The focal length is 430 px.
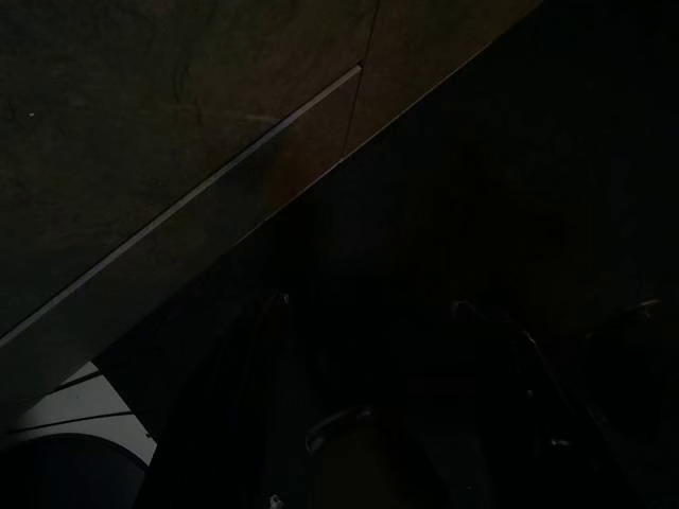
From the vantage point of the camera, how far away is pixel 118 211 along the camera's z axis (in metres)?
0.284

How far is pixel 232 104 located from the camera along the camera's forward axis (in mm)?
277

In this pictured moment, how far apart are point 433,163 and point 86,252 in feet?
1.834

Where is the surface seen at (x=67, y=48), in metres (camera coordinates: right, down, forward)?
(-0.100, -0.074, 0.156)

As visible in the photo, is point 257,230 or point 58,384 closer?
point 58,384

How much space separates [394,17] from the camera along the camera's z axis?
34.2 centimetres

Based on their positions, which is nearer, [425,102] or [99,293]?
[99,293]

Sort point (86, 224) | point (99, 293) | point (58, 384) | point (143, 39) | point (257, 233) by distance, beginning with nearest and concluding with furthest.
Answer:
point (143, 39), point (86, 224), point (99, 293), point (58, 384), point (257, 233)

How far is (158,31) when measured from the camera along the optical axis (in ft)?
0.599

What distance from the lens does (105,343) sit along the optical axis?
0.531 m

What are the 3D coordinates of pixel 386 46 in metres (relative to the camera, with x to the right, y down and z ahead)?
(0.040, -0.182, 0.380)

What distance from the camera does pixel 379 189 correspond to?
0.711 m

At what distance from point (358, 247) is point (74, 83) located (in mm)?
544

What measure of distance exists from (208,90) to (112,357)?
1.764 ft

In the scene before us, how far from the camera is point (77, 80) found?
0.566 ft

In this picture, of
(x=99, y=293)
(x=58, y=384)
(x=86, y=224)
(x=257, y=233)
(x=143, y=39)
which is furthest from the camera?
(x=257, y=233)

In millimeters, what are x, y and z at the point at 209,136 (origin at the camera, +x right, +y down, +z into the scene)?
(-89, -78, 290)

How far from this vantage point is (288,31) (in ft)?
0.830

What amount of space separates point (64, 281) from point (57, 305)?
41 mm

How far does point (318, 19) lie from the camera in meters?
0.268

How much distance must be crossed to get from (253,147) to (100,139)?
15.8 cm

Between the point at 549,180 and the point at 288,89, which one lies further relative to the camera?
the point at 549,180

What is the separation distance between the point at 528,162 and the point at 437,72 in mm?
258
